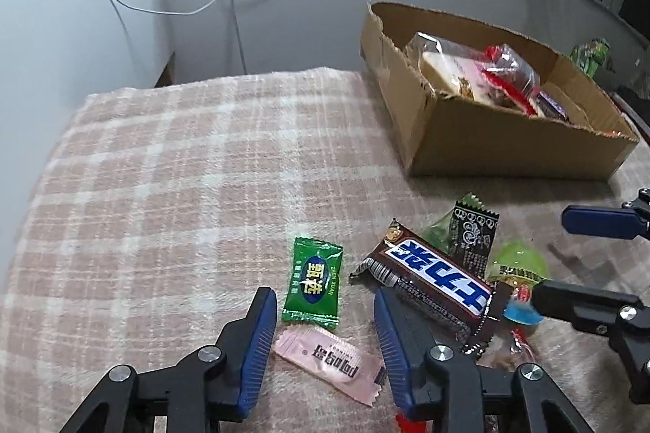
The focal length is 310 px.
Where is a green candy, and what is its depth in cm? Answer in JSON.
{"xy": [314, 283], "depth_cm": 14.2}
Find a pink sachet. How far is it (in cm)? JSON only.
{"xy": [331, 360], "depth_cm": 12.0}
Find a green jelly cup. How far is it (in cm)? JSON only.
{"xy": [518, 266], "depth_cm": 13.9}
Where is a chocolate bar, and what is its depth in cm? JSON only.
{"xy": [437, 281], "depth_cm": 13.0}
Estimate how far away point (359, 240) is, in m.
0.164
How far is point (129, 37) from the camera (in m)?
0.337
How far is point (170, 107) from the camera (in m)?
0.218
